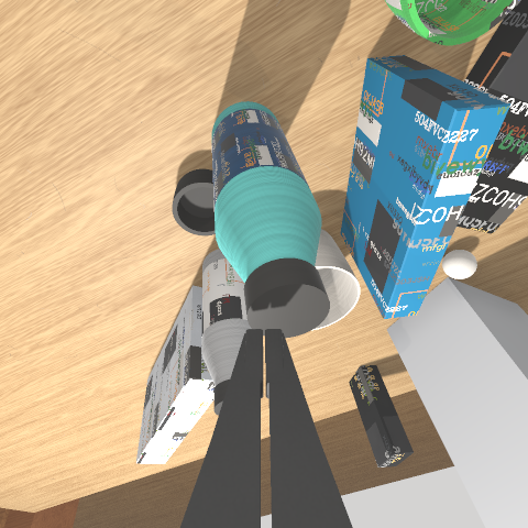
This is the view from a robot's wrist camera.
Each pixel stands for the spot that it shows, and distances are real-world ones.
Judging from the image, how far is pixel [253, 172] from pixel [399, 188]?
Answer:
about 9.3cm
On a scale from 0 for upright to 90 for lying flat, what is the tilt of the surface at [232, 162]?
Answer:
about 0°
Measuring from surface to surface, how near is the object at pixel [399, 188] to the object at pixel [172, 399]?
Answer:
about 13.1cm
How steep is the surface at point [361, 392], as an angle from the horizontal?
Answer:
about 90°
